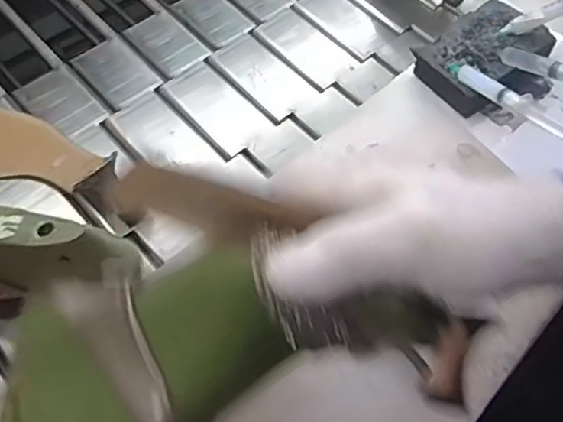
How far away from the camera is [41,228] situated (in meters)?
0.445

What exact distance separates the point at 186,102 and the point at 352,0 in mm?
243

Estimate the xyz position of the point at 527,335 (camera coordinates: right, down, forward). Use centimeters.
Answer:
(19.3, 9.8, 44.3)

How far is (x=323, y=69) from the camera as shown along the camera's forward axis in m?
0.647

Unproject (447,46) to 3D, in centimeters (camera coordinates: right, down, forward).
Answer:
(16.4, -16.3, 53.9)

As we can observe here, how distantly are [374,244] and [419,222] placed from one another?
0.86 inches

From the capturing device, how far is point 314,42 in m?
0.671

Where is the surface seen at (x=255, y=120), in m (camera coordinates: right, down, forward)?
(-0.025, -0.098, 0.626)

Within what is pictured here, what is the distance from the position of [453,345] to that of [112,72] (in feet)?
1.638

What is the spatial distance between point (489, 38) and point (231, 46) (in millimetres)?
299

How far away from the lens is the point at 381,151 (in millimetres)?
527

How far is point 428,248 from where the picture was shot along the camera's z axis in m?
0.242

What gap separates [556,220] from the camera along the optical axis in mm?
257

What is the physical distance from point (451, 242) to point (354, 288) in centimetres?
4.5

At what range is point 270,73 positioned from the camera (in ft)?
2.140

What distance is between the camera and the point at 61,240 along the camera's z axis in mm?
429

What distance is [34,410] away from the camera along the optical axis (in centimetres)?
34.1

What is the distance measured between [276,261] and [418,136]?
320 millimetres
